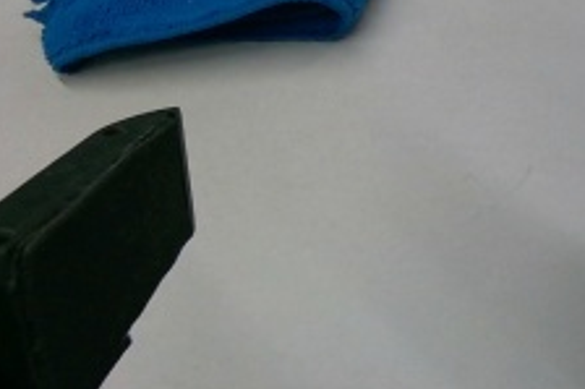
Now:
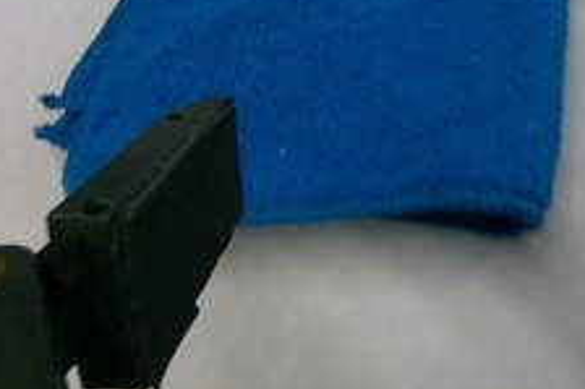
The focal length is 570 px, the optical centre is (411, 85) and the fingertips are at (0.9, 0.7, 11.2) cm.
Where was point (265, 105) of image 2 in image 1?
out of view
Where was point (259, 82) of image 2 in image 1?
out of view
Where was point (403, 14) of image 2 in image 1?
out of view
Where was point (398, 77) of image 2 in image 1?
out of view
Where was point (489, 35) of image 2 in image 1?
out of view
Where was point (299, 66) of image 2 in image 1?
out of view
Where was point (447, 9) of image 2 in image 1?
out of view
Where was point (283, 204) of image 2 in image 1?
[184, 24]
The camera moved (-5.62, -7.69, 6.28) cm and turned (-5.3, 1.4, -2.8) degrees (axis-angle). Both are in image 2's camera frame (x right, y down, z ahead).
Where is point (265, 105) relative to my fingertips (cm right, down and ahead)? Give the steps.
In image 1: out of view, so can't triangulate
Estimated depth ~ 16.6 cm
Right of the camera = (x - centre x) * depth / focal length = (265 - 411) * 16.6 / 570 = -4.3 cm
Down from the camera = (y - centre y) * depth / focal length = (105 - 85) * 16.6 / 570 = 0.6 cm
From the fingertips = (right, down, depth) - fingertips = (-4.3, 0.6, 16.6) - (0.9, 0.7, 11.2) = (-5.2, -0.1, 5.4) cm
Between the fingers? no
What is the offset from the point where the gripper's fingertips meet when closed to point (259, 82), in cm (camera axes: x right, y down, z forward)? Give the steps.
In image 1: out of view, so can't triangulate
Estimated depth ~ 17.1 cm
Right of the camera = (x - centre x) * depth / focal length = (259 - 411) * 17.1 / 570 = -4.6 cm
Down from the camera = (y - centre y) * depth / focal length = (82 - 85) * 17.1 / 570 = -0.1 cm
From the fingertips = (right, down, depth) - fingertips = (-4.6, -0.1, 17.1) - (0.9, 0.7, 11.2) = (-5.5, -0.8, 5.9) cm
Between the fingers? no
